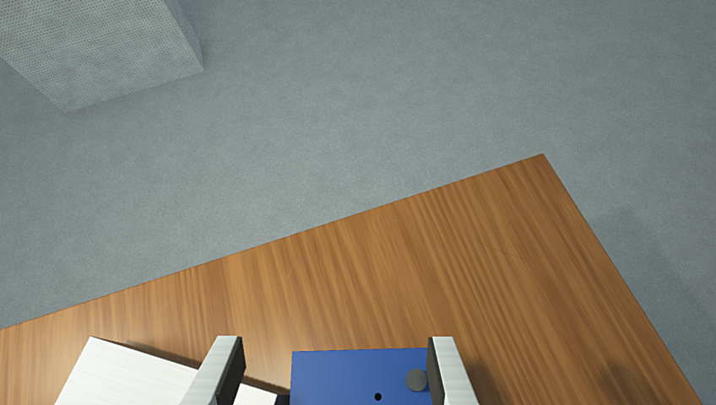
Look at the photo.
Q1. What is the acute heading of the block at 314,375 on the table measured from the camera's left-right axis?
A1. 1°

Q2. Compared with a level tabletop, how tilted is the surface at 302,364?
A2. 0°

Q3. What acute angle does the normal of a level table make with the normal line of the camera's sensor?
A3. 27°

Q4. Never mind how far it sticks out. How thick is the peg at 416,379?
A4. 1.5 centimetres

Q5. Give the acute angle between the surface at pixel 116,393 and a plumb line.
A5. 90°

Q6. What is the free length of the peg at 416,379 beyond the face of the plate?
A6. 3.3 centimetres

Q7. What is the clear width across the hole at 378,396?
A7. 0.6 centimetres

